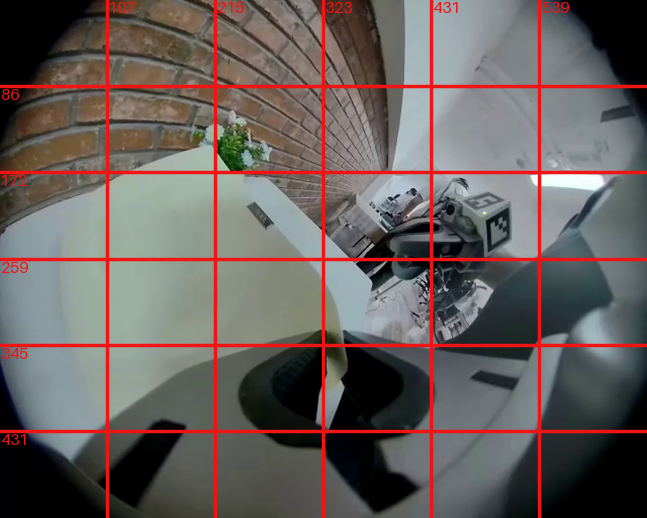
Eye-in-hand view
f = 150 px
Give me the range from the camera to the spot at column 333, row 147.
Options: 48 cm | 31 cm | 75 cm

75 cm

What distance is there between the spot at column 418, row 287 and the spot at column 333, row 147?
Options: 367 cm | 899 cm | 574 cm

367 cm

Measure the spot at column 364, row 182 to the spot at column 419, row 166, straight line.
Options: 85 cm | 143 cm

143 cm

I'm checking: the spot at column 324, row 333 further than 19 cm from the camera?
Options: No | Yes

No

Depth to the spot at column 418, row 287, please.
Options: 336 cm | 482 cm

336 cm

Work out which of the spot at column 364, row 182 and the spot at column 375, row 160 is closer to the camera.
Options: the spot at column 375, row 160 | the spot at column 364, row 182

the spot at column 375, row 160

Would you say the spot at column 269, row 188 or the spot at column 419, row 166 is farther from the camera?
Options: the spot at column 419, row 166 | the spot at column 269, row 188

the spot at column 419, row 166

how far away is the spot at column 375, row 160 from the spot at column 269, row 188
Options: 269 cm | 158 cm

158 cm

